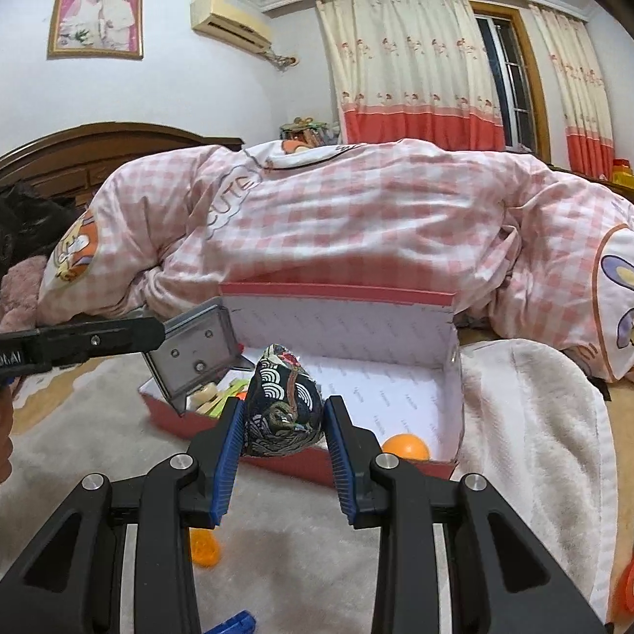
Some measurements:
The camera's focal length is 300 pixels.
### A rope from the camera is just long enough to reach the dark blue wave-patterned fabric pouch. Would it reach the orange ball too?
no

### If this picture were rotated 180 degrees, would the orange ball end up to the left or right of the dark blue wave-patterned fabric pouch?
left

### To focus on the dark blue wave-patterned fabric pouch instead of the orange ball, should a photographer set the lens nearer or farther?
nearer

